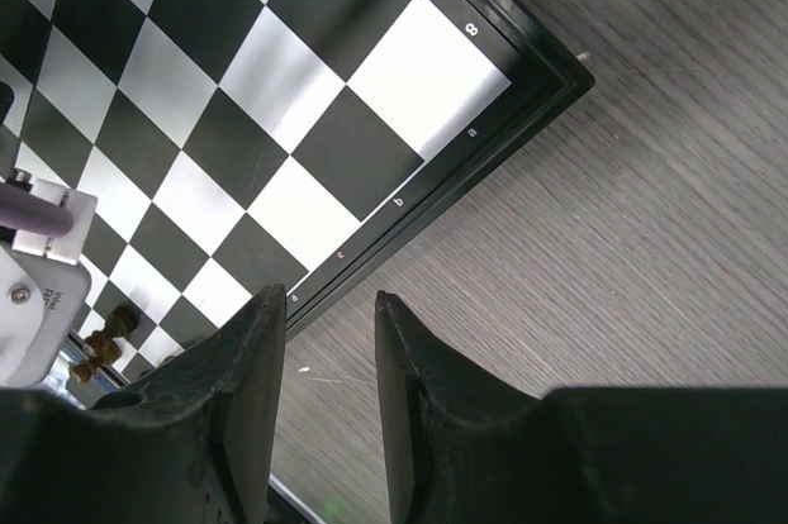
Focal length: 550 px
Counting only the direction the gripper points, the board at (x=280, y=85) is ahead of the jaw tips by 0.08 meters.
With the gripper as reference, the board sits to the left.
